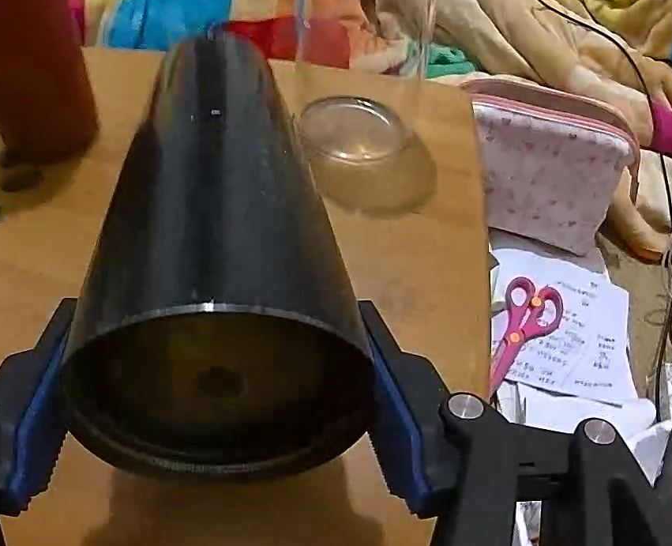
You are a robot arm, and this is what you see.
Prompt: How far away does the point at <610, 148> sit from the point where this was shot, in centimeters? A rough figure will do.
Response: 38

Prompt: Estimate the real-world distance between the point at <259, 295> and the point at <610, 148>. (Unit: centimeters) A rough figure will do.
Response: 41

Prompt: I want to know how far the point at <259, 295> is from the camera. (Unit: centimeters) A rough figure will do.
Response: 8

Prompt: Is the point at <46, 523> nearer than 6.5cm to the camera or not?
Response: No.

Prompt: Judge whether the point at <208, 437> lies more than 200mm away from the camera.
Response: No.

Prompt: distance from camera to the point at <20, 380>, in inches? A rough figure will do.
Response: 3

